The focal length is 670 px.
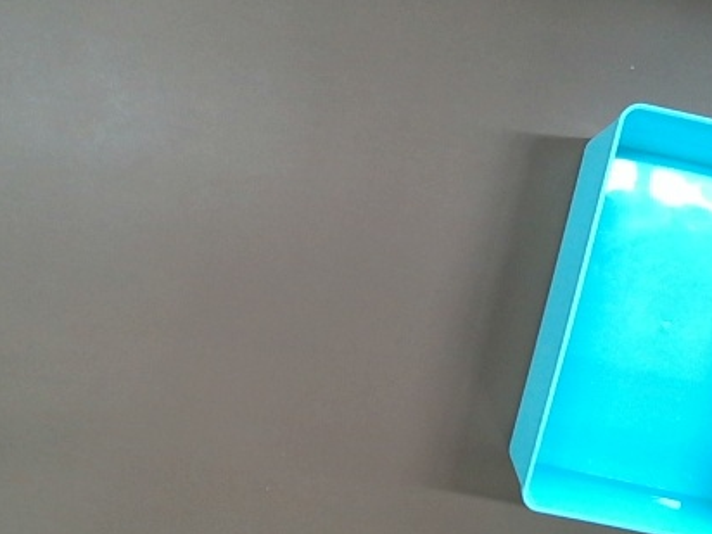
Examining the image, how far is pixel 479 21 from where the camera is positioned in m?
0.604

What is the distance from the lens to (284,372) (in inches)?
24.32

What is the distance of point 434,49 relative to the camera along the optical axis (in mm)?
605

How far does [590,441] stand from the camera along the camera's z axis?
0.613m

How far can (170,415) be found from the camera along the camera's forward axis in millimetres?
621

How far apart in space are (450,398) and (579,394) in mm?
119

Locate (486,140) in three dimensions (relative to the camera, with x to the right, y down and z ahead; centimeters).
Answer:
(11.6, -11.1, 60.8)

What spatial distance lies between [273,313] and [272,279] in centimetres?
3.2

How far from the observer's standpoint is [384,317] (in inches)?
24.20

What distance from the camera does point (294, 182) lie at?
61.1cm

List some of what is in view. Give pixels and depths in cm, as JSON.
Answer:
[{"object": "teal bin", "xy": [686, 318], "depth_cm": 60.8}]

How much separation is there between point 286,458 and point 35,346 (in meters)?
0.259

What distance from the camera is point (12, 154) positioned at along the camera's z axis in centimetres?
61.2

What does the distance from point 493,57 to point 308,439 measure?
1.260ft

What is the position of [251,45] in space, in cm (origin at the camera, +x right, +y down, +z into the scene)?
(-9.3, -19.5, 60.6)
